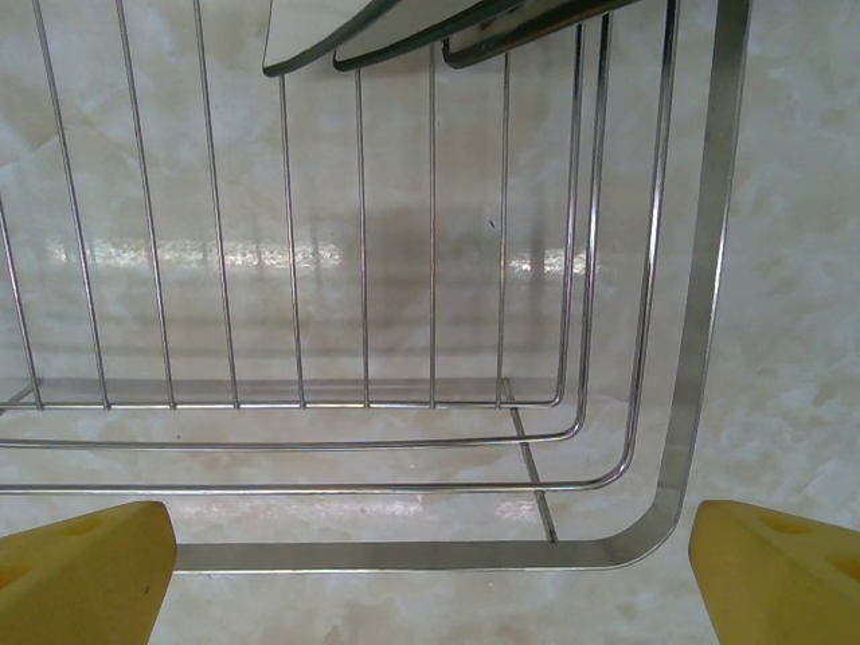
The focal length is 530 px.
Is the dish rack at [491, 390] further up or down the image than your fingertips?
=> Up
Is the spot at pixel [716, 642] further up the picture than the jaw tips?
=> No
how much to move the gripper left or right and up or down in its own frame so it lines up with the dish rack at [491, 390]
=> Right 3.1 centimetres, then down 7.2 centimetres
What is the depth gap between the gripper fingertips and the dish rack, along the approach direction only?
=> Around 15.8 centimetres
